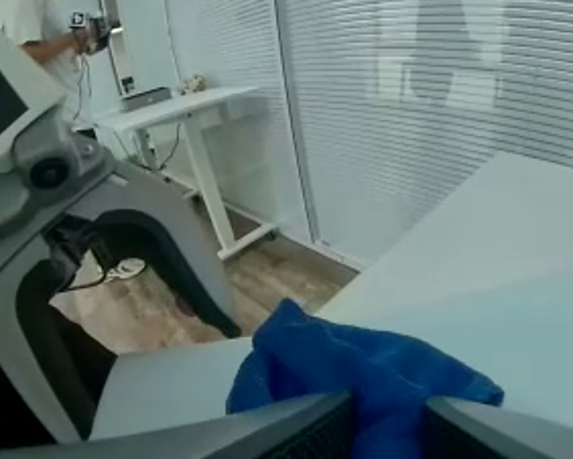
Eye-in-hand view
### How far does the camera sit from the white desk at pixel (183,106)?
1295 millimetres

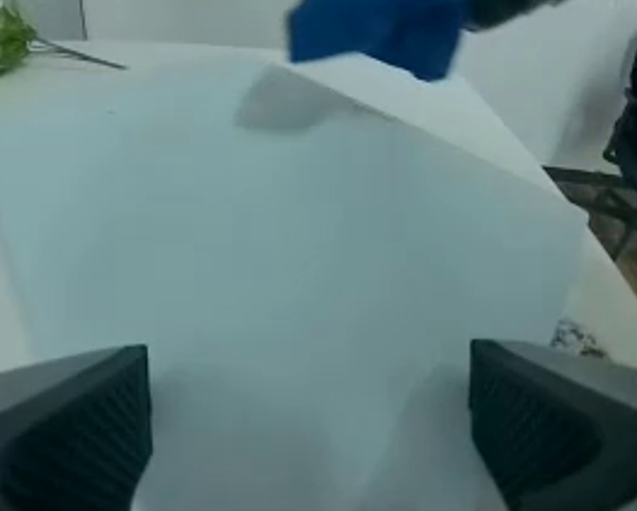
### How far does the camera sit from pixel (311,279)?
122 millimetres

